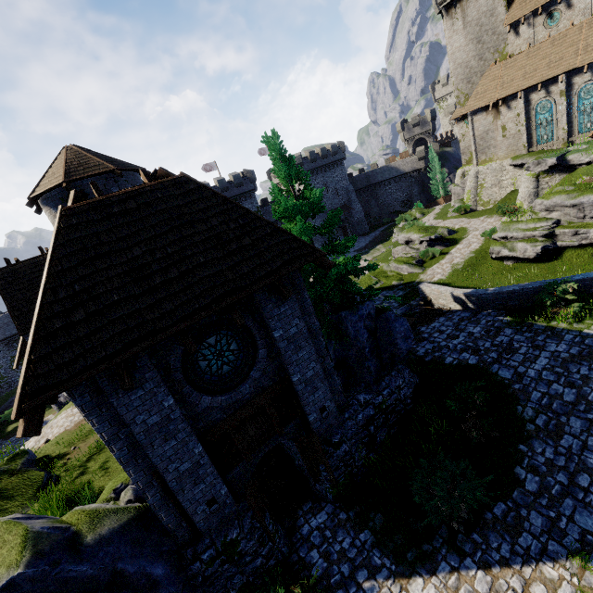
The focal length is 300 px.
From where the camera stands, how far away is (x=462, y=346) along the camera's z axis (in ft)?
38.9

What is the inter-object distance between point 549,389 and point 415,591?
693cm

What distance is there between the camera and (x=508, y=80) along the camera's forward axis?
93.1ft

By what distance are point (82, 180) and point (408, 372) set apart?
1804cm

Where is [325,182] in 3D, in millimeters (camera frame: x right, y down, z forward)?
(5294, -20756, 53781)

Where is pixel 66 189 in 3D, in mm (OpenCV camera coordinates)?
(-11321, -5262, 14578)

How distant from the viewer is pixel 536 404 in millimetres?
9203

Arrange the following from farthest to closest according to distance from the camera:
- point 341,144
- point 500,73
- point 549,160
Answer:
1. point 341,144
2. point 500,73
3. point 549,160

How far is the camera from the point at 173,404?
6.75m

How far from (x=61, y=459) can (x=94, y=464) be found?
272cm

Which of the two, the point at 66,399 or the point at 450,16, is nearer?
the point at 66,399

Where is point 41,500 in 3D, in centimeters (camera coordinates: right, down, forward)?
(-915, 733, 1063)

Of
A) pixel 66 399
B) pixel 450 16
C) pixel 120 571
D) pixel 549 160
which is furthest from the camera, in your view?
pixel 450 16

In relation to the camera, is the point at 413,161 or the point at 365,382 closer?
the point at 365,382

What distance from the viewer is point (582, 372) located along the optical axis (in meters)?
9.21

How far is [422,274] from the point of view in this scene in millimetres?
24172

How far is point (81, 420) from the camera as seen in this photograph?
57.3 ft

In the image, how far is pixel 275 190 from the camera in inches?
434

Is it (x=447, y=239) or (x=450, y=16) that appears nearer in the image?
(x=447, y=239)

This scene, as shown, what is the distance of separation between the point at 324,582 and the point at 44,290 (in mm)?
9646

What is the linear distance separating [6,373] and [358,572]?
152ft

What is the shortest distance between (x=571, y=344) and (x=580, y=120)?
90.4ft

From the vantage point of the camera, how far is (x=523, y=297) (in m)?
13.1
